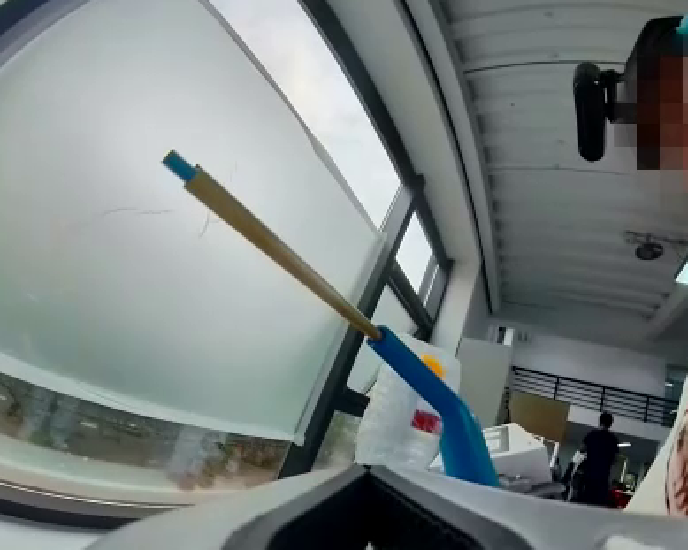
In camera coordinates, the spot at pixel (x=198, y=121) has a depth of 2.6 feet.
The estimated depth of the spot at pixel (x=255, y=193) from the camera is 3.2 feet.
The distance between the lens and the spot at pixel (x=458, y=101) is 4.4 feet.
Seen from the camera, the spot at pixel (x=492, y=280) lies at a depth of 8.2 feet.
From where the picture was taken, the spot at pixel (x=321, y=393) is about 3.9 feet away.
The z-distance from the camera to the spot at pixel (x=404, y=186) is 5.8 feet.
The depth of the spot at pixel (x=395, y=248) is 5.1 feet.
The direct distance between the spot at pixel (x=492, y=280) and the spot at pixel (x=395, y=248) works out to 5.1 feet.
